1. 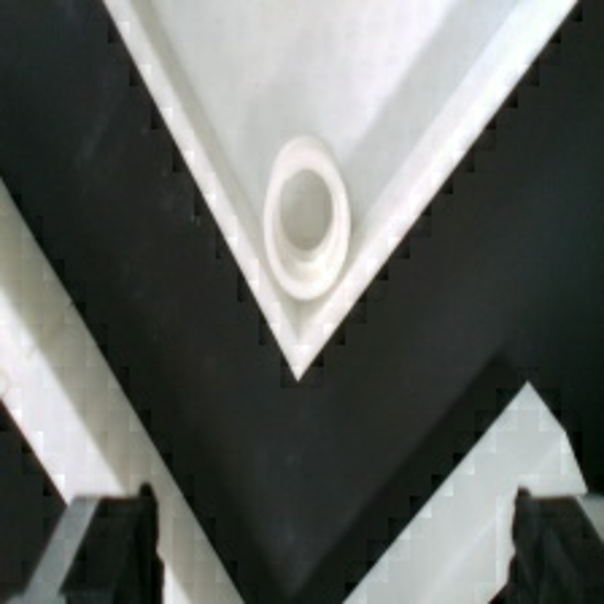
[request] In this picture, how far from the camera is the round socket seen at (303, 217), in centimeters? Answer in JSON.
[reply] {"answer_cm": 18.4}
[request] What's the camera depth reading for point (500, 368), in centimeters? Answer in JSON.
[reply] {"answer_cm": 20.0}
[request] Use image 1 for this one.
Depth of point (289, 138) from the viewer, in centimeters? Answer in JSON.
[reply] {"answer_cm": 17.8}
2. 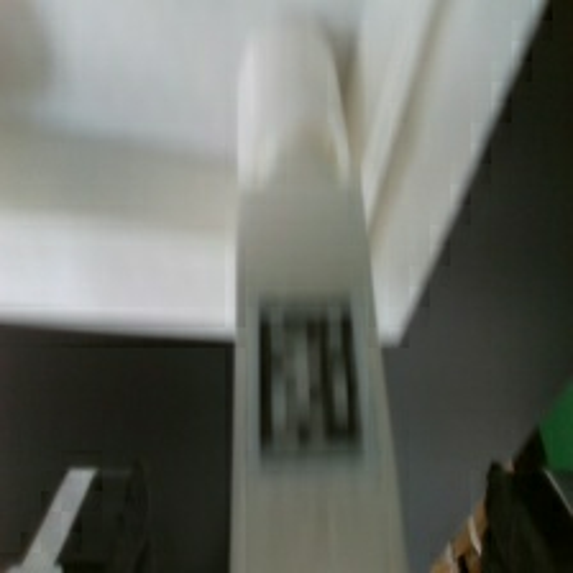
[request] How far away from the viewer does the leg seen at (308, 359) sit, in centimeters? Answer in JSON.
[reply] {"answer_cm": 8.6}
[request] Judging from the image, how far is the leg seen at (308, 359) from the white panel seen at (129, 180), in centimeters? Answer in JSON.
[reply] {"answer_cm": 7.9}
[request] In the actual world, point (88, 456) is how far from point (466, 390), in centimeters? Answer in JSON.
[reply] {"answer_cm": 21.7}
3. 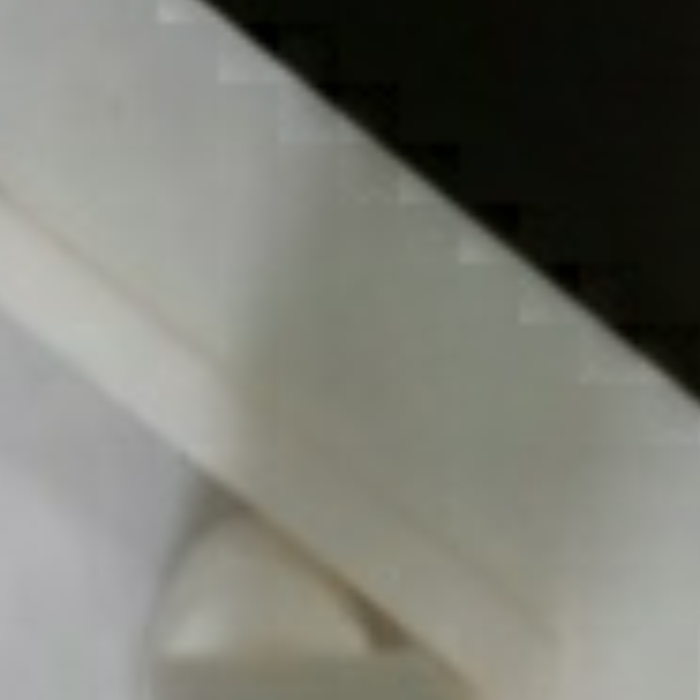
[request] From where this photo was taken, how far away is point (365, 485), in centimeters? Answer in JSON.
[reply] {"answer_cm": 13.3}
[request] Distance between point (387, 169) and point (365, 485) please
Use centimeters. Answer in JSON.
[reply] {"answer_cm": 2.0}
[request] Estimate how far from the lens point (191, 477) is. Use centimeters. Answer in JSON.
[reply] {"answer_cm": 15.7}
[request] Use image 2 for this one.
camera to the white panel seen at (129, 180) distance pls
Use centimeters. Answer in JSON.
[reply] {"answer_cm": 13.3}
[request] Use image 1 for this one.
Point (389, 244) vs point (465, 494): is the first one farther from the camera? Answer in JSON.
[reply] {"answer": false}
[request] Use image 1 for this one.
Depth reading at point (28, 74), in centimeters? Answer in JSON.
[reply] {"answer_cm": 17.1}
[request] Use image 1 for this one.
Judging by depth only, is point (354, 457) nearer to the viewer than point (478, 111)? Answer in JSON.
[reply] {"answer": false}
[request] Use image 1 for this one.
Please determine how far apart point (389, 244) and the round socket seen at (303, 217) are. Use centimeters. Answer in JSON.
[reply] {"answer_cm": 4.2}
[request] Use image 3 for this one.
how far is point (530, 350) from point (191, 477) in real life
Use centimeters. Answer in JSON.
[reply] {"answer_cm": 4.8}
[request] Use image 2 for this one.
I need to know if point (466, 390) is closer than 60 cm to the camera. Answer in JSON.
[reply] {"answer": true}
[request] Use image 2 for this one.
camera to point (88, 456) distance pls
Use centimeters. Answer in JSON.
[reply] {"answer_cm": 23.0}
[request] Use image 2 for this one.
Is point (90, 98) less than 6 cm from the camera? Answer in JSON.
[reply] {"answer": false}
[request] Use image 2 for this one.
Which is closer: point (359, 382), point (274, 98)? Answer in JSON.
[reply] {"answer": "point (359, 382)"}
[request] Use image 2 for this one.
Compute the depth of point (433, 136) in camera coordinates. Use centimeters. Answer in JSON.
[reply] {"answer_cm": 11.6}
